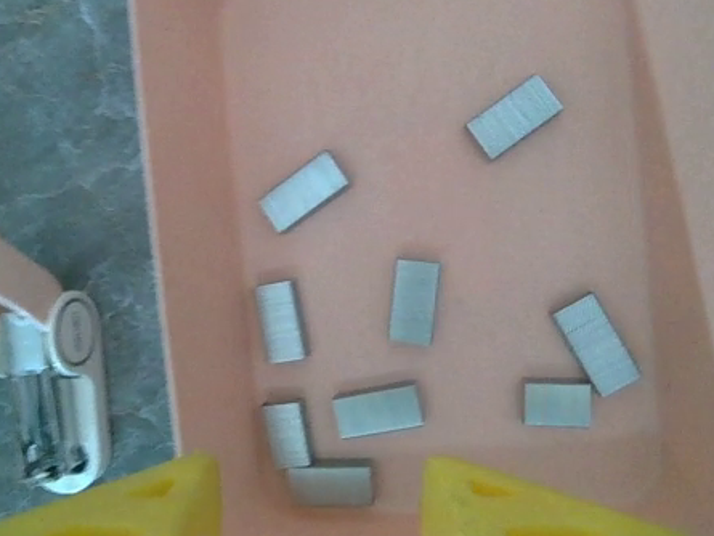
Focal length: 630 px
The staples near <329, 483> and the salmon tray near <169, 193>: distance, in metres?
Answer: 0.098
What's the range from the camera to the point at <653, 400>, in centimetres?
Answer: 17.7
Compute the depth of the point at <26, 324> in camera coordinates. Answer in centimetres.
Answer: 18.2
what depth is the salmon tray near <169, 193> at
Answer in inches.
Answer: 6.1
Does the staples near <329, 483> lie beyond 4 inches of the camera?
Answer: Yes
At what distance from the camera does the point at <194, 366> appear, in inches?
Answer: 6.4
